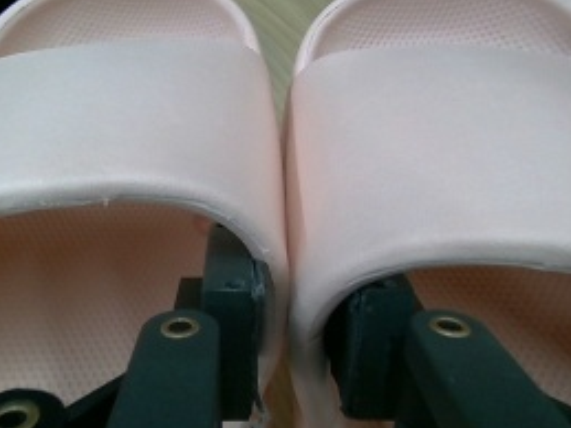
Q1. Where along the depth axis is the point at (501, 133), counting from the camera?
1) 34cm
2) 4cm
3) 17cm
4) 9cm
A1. 4)

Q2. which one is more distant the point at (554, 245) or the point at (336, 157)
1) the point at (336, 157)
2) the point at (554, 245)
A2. 1)

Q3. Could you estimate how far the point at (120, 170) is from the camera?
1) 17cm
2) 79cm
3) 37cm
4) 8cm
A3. 4)

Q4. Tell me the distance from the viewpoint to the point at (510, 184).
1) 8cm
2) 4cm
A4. 1)

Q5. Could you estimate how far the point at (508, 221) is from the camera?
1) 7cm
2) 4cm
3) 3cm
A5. 1)

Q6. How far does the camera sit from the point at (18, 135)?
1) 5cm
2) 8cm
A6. 2)

